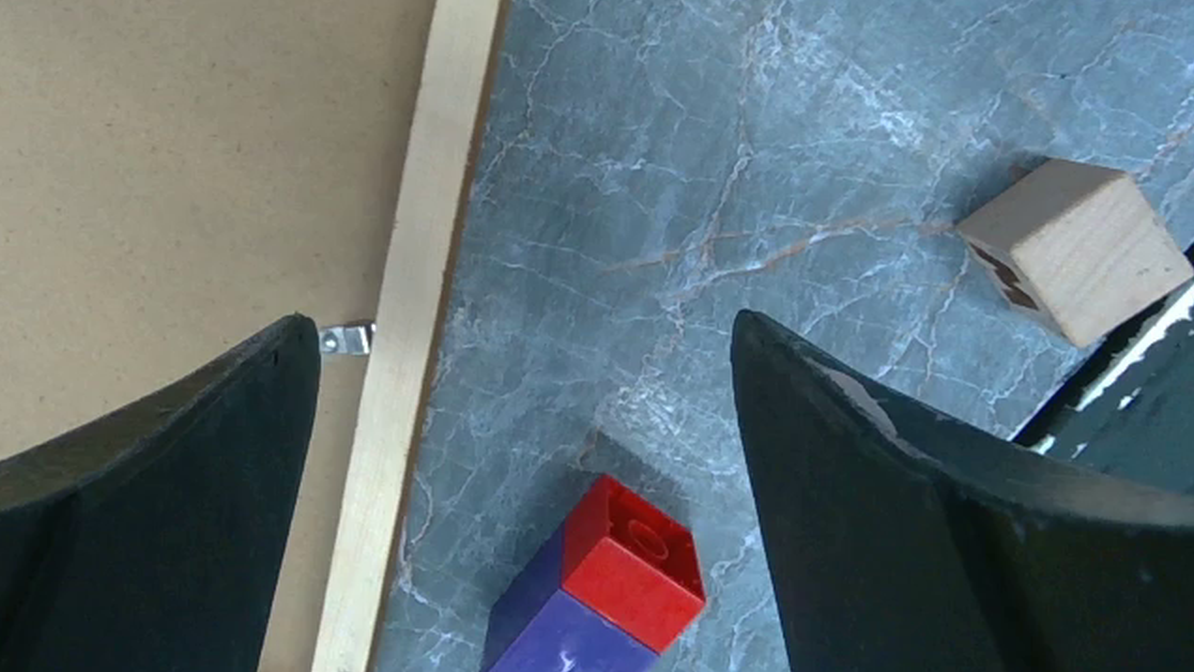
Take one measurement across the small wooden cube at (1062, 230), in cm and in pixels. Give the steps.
Physical span ≈ 4.1 cm
Opposite edges: (1023, 175), (1125, 321)
Apparent span = √((1125 - 1023)² + (321 - 175)²) = 178 px
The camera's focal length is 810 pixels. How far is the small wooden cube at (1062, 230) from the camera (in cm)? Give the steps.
Distance from the camera = focal length · physical span / apparent span = 810 · 4.1 / 178 = 18.7 cm
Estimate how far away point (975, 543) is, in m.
0.068
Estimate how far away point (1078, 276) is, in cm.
18.0
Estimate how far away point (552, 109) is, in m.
0.210
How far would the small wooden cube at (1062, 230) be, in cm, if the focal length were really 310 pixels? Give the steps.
Distance from the camera = focal length · physical span / apparent span = 310 · 4.1 / 178 = 7.1 cm
